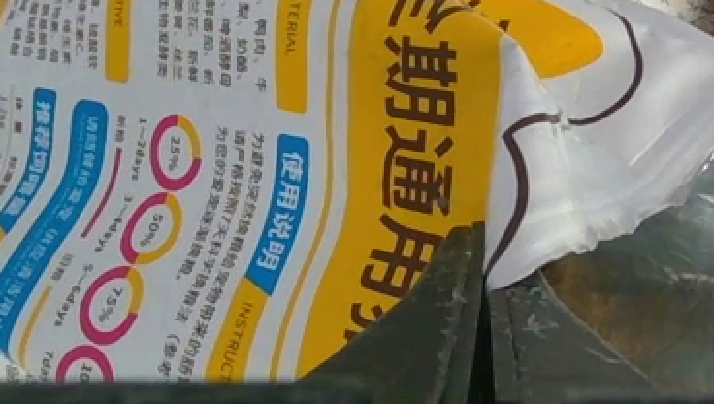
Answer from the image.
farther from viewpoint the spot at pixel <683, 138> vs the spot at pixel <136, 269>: The spot at pixel <136, 269>
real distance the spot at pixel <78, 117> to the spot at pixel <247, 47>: 6.7 centimetres
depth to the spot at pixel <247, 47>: 19.3 centimetres
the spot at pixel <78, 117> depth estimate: 23.7 centimetres
